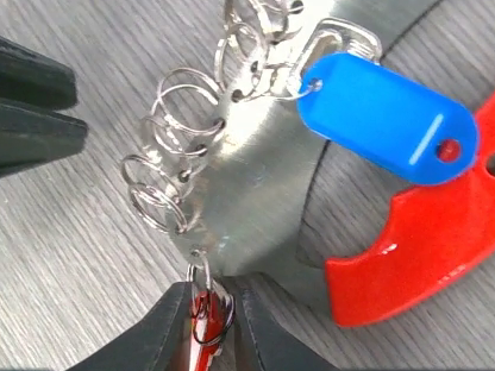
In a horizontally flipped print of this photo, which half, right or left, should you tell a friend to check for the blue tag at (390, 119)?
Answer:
left
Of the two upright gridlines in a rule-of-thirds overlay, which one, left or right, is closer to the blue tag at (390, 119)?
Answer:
right
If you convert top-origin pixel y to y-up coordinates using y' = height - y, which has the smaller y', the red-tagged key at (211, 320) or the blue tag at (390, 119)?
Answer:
the red-tagged key
